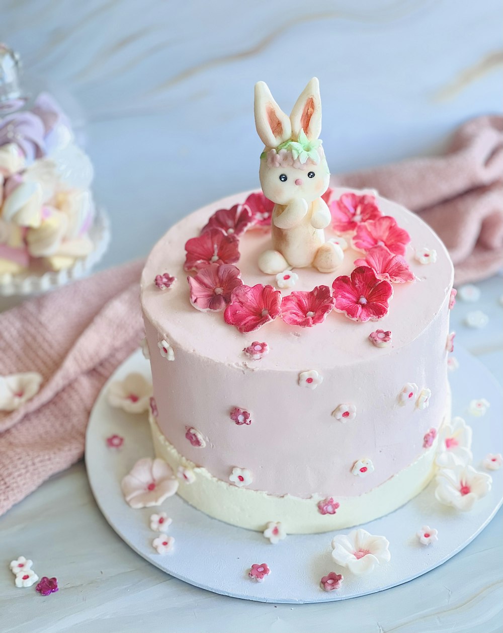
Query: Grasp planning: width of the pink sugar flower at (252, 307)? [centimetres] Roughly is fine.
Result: Roughly 3 cm
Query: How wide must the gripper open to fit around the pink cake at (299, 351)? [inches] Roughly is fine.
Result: Roughly 7 in
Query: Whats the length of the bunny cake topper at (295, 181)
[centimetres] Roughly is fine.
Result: Roughly 11 cm
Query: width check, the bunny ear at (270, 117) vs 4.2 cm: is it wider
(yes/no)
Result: No
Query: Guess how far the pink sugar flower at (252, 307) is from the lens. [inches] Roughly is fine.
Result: Roughly 28 in
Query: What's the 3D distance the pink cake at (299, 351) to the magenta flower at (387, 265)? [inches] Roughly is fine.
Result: Roughly 3 in
